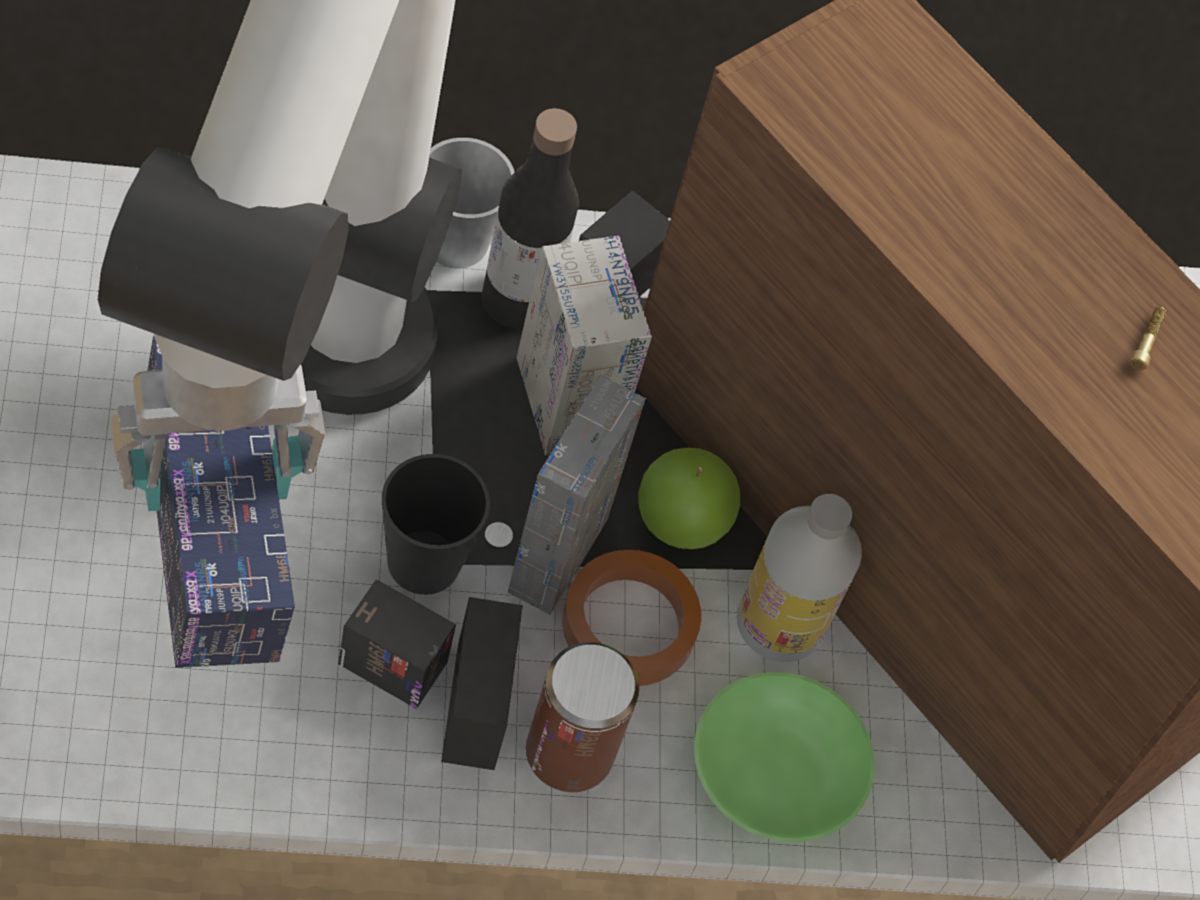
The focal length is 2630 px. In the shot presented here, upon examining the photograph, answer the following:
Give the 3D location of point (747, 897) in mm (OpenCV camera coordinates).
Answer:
(150, 454, 2672)

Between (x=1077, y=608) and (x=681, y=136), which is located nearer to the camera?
(x=1077, y=608)

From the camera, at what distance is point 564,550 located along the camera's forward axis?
190.3cm

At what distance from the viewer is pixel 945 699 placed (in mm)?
1955

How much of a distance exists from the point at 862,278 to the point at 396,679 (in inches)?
17.91

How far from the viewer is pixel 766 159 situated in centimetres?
177.9

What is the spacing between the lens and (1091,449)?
166.9 centimetres

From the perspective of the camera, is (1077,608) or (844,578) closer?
(1077,608)

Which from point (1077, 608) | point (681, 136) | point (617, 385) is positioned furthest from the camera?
point (681, 136)

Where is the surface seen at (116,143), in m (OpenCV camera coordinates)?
(-0.474, -0.300, 2.582)

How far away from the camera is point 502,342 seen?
2.106 m

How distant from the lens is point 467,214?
2.157 m

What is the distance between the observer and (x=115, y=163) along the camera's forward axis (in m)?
2.611

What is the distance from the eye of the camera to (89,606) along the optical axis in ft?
6.357

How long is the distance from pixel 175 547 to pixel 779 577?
455mm

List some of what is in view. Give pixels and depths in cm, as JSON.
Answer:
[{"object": "box", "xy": [396, 643], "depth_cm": 188.7}]

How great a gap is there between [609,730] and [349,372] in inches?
15.00

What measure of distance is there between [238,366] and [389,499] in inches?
15.46
